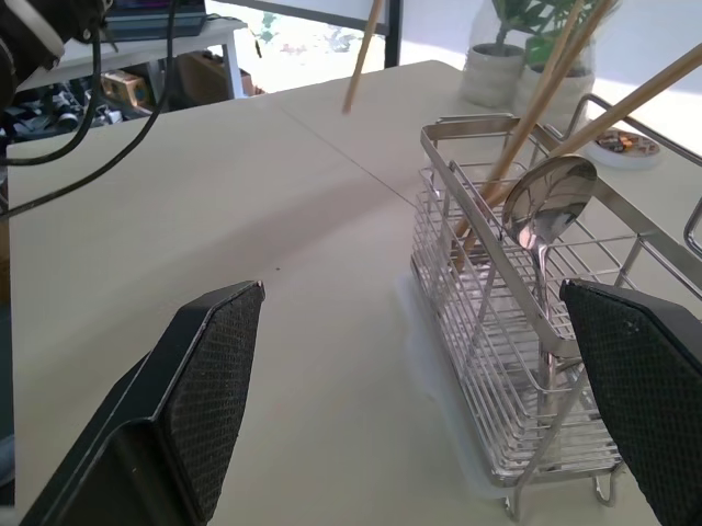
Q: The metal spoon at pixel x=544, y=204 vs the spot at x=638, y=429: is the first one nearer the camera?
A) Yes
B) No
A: B)
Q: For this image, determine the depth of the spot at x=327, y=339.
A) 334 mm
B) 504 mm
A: A)
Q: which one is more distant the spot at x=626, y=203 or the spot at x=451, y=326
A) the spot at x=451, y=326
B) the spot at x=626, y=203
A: A)
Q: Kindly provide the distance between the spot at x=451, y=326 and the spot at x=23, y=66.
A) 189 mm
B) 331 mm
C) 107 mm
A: B)
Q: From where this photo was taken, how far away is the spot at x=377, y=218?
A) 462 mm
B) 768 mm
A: A)
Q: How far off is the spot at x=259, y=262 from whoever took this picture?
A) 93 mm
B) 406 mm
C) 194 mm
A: B)
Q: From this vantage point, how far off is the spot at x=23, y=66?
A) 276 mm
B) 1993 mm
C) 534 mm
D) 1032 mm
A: A)
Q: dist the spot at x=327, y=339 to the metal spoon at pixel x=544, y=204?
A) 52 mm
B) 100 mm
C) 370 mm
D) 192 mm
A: D)
